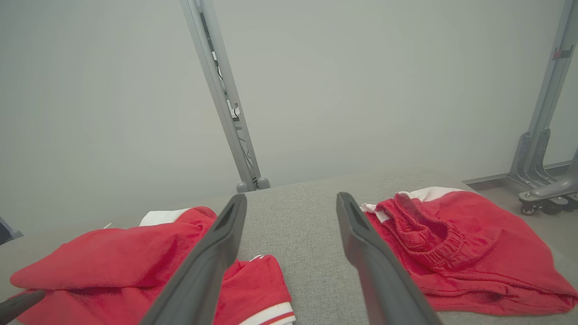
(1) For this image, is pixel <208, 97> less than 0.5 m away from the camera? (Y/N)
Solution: N.
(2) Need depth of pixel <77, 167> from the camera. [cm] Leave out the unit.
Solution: 73.9
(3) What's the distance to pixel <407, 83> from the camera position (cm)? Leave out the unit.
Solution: 65.9
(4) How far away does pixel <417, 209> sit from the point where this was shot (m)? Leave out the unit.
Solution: 0.262
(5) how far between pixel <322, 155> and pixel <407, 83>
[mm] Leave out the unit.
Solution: 332
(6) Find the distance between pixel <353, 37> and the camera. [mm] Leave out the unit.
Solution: 601
